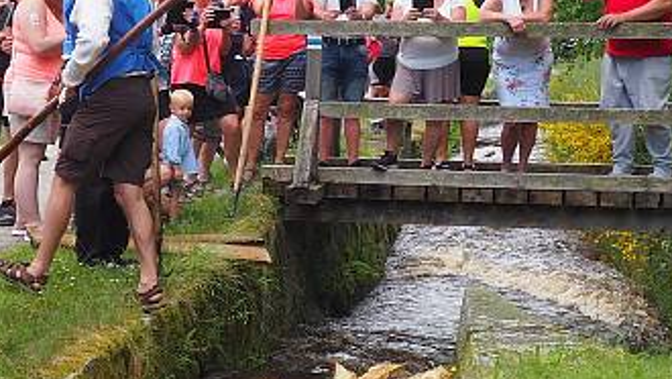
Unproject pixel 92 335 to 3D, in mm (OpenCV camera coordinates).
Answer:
(-1138, 683, 6744)

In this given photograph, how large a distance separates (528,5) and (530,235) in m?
4.98

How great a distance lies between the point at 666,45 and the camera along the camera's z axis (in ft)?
32.3

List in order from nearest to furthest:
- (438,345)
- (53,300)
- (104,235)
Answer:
(53,300) → (104,235) → (438,345)

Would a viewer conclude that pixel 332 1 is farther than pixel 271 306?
Yes

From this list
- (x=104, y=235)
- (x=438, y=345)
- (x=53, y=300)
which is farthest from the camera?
(x=438, y=345)

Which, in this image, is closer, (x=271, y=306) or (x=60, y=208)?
(x=60, y=208)

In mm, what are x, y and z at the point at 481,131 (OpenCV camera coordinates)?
(2226, -893, 23018)

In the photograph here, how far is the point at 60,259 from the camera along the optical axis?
8.55 metres

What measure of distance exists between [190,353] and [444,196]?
7.98 ft

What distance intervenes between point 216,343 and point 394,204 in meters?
1.90

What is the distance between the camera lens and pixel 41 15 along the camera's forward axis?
8546 millimetres

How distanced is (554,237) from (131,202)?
828 centimetres

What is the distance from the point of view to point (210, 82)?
36.7 ft

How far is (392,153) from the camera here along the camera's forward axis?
34.1 feet

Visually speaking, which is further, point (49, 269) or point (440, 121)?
point (440, 121)

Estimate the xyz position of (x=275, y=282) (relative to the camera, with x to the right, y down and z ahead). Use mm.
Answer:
(-415, 639, 10057)

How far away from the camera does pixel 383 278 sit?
43.4 feet

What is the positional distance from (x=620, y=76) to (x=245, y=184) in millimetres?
3226

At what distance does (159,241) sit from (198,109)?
118 inches

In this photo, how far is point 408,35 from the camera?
9585mm

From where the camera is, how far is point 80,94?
7.64 m

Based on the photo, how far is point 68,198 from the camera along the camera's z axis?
293 inches
